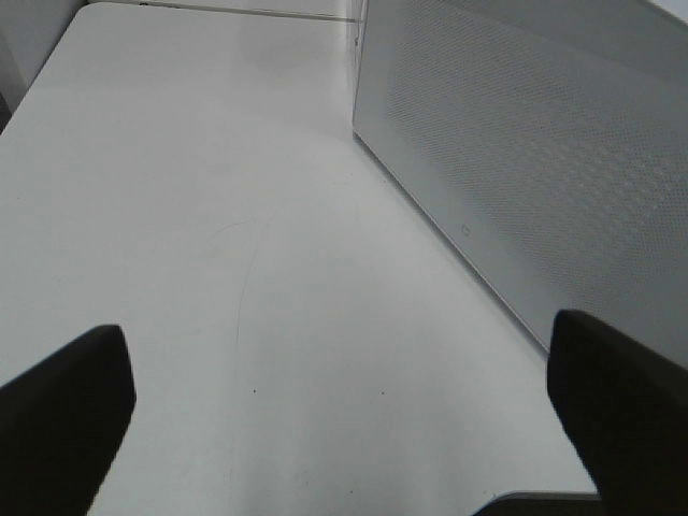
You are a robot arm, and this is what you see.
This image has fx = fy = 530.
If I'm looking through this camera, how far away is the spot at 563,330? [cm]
11.4 cm.
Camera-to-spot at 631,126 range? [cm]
27.5 cm.
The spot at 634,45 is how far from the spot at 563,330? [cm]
20.5 cm.
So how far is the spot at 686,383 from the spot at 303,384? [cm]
30.7 cm.
